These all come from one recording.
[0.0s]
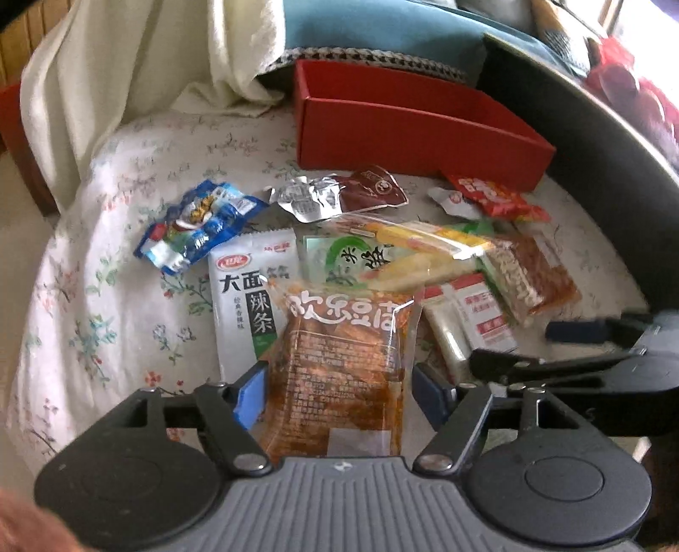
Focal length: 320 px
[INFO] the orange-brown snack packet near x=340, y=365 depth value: 6 in
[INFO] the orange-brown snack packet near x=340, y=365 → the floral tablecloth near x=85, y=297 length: 7 in
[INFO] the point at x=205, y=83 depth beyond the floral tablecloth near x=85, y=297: 6 in
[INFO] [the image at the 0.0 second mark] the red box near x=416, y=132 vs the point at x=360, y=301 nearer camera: the point at x=360, y=301
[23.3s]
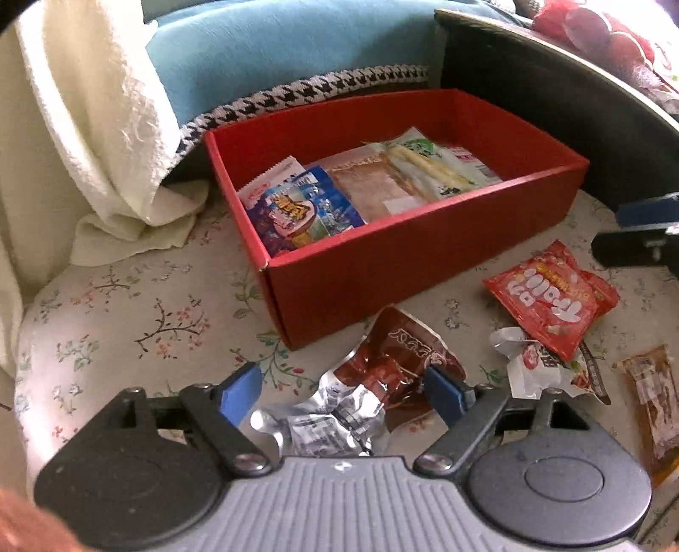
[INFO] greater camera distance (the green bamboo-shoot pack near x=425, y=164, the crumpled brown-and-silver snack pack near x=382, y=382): the green bamboo-shoot pack
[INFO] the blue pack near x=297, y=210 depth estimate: 8 in
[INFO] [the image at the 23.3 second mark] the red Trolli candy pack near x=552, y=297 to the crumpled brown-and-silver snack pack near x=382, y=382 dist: 5 in
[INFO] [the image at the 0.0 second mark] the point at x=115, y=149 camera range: 10 in
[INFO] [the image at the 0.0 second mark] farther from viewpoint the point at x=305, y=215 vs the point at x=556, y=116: the point at x=556, y=116
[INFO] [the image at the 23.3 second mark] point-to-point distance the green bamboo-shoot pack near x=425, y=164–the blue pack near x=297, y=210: 5 in
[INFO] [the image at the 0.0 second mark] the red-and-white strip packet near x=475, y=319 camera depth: 8 in
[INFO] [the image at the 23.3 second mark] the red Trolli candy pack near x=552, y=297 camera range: 7 in
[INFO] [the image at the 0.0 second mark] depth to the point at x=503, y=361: 6 in
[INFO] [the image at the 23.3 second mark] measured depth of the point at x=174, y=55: 7 in
